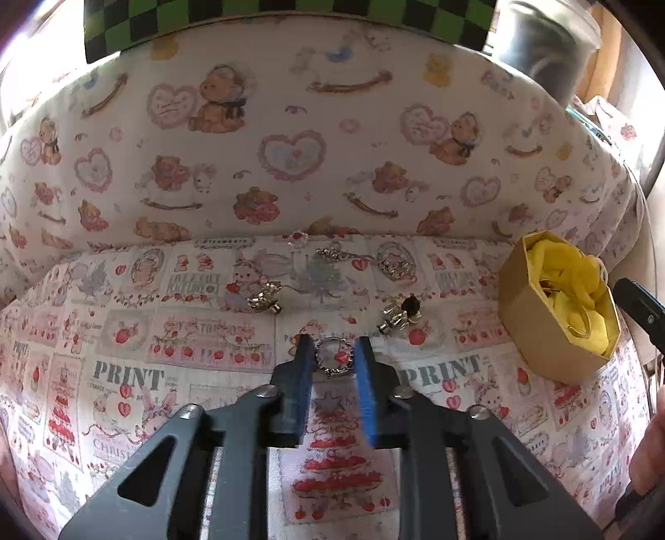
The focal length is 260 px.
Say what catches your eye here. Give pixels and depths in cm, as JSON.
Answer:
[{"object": "red stone", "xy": [333, 357], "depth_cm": 12.7}, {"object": "gold octagonal box", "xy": [540, 332], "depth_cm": 11.7}]

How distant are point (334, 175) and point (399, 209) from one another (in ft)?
0.176

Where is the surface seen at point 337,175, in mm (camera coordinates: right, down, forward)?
(4, -60, 142)

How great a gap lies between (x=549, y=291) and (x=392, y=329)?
0.149m

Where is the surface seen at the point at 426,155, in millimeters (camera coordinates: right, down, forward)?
(57, -73, 133)

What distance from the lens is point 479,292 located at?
16.4cm

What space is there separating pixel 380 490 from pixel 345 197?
0.547 feet

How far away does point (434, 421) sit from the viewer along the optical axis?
6.1 centimetres

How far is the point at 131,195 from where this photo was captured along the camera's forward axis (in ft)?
0.394

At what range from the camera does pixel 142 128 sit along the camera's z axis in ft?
0.296

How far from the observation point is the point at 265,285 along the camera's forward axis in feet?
0.487

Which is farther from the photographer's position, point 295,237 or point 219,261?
point 295,237

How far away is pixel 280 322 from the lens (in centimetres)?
13.5

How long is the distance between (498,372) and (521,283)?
0.060 metres

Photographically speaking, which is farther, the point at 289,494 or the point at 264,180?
the point at 264,180

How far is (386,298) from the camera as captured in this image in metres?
0.153

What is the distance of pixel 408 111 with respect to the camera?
0.109 metres
